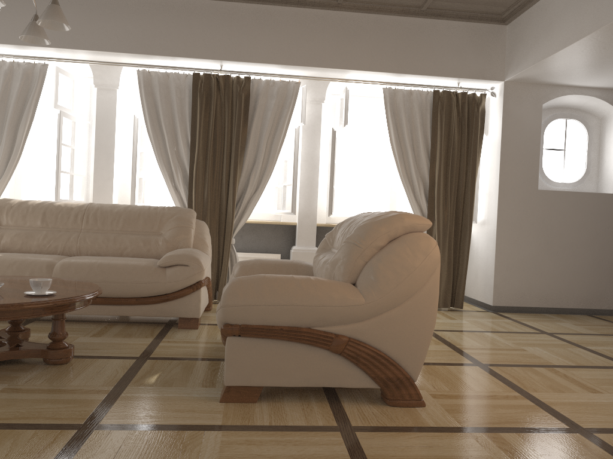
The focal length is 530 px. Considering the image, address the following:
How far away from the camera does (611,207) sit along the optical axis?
5409 mm

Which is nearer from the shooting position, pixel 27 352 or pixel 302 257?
pixel 27 352

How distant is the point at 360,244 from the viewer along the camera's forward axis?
2545mm

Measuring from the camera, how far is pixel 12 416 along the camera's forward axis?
2.10 meters

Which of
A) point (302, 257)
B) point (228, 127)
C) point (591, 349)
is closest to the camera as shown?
point (591, 349)

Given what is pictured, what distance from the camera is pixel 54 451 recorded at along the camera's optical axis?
1.82 meters

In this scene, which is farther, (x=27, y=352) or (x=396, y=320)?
(x=27, y=352)

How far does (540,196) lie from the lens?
533 centimetres

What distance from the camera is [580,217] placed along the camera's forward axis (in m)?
5.38

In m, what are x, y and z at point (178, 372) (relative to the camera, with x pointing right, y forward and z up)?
(-0.68, 2.80, -0.75)

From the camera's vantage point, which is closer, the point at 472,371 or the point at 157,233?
the point at 472,371

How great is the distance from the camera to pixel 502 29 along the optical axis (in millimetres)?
5257

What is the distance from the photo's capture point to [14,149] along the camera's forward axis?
500 cm

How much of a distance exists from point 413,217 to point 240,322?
0.97m

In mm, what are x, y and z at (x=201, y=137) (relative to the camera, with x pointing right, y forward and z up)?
(-1003, 5070, 878)

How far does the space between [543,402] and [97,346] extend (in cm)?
252

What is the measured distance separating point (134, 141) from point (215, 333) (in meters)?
2.45

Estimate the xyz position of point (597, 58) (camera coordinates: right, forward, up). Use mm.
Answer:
(2439, 4446, 1436)

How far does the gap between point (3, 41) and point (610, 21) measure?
4.99m

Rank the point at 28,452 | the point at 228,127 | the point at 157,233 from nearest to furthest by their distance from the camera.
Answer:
the point at 28,452 → the point at 157,233 → the point at 228,127

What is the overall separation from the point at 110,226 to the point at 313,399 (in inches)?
104

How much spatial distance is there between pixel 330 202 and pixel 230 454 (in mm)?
3807

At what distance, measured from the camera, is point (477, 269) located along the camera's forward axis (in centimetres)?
570
